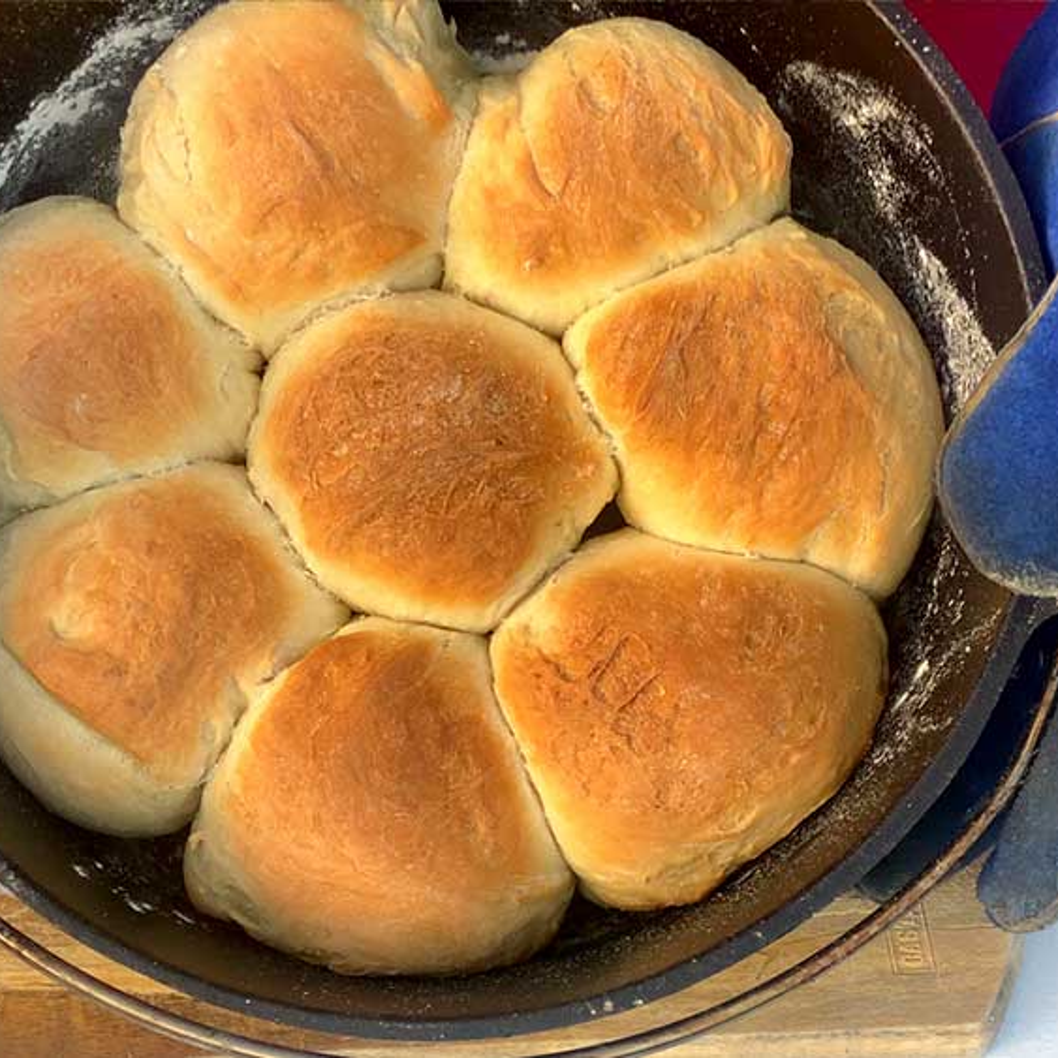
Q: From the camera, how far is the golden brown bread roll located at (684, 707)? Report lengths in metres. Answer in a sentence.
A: The depth of the golden brown bread roll located at (684, 707) is 0.45 meters.
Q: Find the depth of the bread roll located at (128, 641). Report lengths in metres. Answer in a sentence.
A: Seen from the camera, the bread roll located at (128, 641) lies at a depth of 0.46 meters.
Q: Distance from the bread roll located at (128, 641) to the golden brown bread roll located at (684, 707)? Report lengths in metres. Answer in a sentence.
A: distance from the golden brown bread roll located at (684, 707) to the bread roll located at (128, 641) is roughly 0.13 meters
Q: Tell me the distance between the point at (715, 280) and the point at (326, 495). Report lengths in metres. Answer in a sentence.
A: As the crow flies, the point at (715, 280) to the point at (326, 495) is 0.11 meters.
